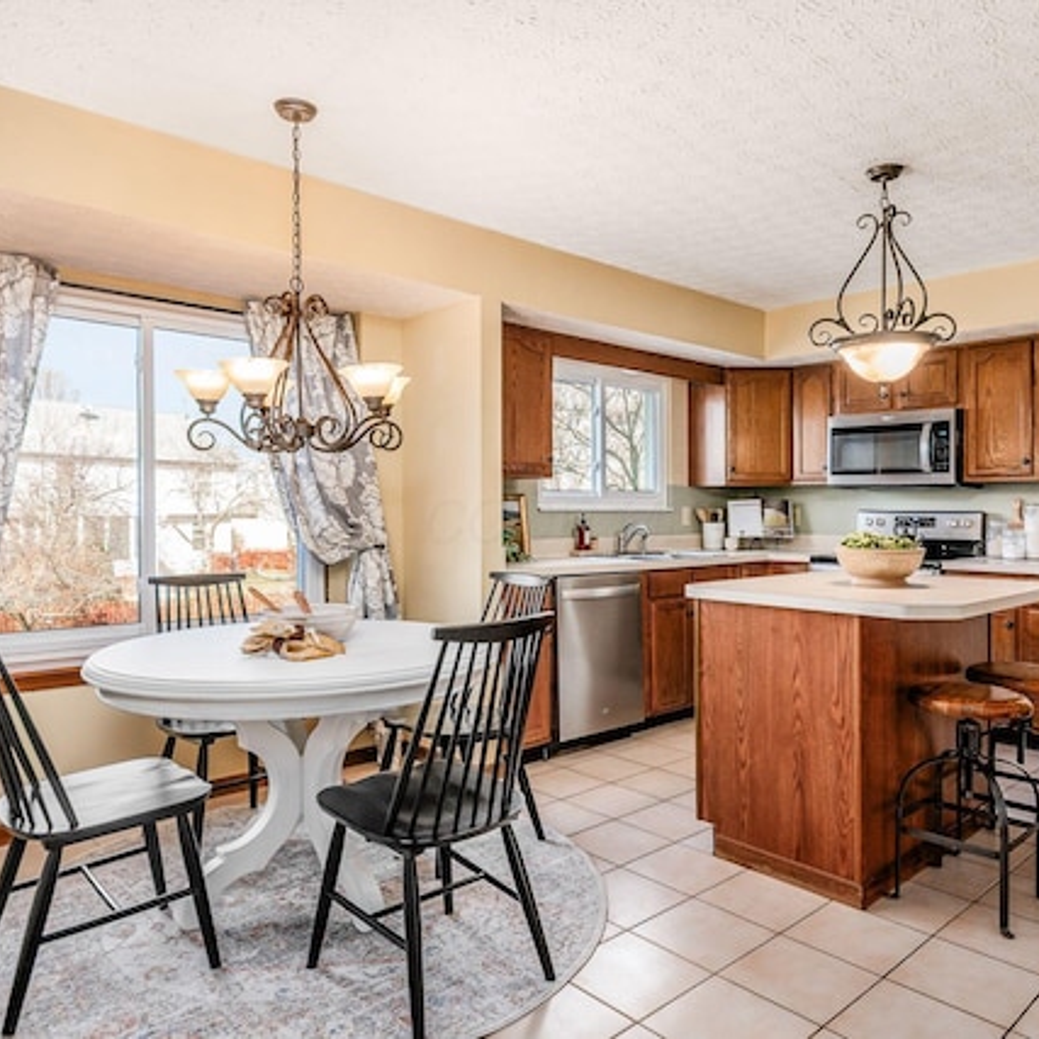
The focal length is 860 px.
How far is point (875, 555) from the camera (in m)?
2.936
